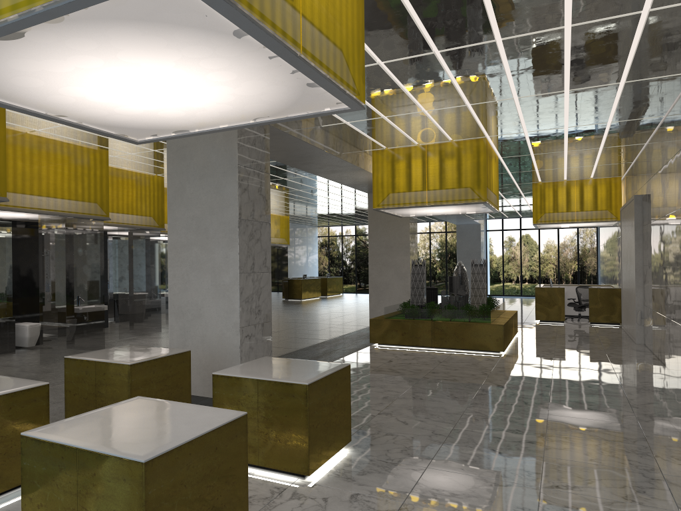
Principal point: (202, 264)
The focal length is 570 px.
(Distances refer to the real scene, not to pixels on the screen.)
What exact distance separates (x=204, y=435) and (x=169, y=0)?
3219mm

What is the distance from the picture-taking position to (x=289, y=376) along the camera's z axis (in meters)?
6.85

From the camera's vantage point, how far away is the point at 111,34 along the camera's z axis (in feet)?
13.2

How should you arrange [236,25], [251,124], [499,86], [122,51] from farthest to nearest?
1. [499,86]
2. [251,124]
3. [122,51]
4. [236,25]

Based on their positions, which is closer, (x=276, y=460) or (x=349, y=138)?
(x=276, y=460)

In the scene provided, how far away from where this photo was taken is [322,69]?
4.88 meters

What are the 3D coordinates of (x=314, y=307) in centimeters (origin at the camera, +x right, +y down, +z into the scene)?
(661, 254, 3367)

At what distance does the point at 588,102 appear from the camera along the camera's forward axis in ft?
39.5

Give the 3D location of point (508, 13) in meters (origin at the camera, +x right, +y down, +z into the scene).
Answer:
(4.17, -3.41, 7.72)

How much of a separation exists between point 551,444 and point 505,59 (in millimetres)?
6219

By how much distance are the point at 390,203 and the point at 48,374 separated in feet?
35.1

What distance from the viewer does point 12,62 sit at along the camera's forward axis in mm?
4553

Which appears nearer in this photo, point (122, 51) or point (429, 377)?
point (122, 51)

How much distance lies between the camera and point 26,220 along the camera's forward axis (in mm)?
17487

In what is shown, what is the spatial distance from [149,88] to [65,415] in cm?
535

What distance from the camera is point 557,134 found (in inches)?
589

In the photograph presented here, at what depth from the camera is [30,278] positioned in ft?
58.8

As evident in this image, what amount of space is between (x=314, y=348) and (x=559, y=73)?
31.2ft

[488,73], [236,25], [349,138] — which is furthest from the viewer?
[349,138]

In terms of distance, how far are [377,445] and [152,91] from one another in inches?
221

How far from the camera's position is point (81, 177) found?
1569 centimetres

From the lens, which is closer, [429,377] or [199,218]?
[199,218]

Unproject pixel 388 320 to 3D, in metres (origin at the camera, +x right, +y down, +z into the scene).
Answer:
(5.59, 1.69, 17.06)
